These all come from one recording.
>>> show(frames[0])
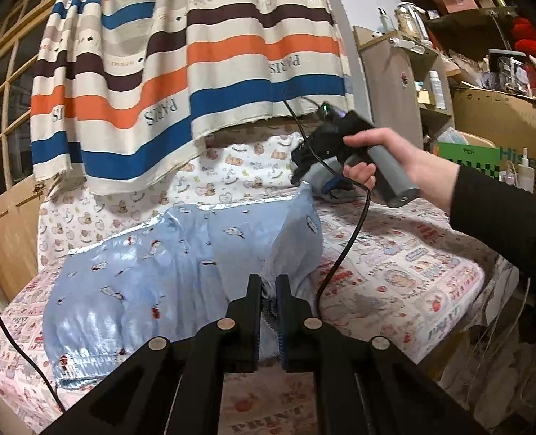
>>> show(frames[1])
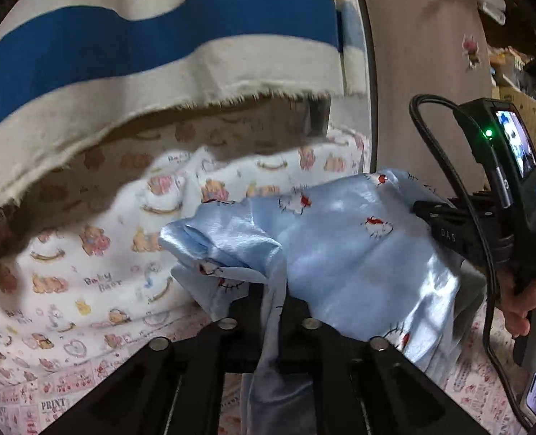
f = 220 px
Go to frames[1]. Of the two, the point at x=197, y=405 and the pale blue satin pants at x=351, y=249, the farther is the pale blue satin pants at x=351, y=249.
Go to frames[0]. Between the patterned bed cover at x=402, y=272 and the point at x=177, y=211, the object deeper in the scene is the point at x=177, y=211.
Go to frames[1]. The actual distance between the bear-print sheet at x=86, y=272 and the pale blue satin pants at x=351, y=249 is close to 9.1 inches.
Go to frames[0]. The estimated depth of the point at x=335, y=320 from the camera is 6.3 inches.
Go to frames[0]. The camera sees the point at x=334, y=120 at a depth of 11.1 inches.
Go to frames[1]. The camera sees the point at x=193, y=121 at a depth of 11.1 inches.
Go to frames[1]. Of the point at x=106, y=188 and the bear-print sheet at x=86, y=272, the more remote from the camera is the point at x=106, y=188.
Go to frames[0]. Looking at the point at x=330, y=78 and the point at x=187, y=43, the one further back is the point at x=330, y=78.
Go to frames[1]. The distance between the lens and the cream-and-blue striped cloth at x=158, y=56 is 5.9 inches.
